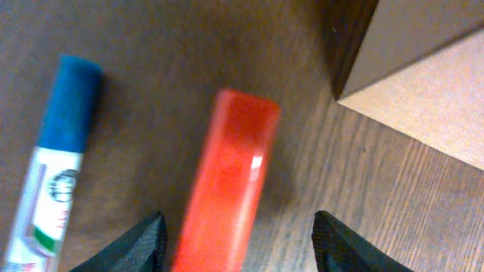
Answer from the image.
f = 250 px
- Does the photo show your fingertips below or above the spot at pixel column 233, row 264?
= above
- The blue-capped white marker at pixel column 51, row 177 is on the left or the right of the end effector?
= left
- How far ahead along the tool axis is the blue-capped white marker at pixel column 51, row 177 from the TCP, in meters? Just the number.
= 0.007
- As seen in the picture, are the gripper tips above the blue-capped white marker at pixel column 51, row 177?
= no
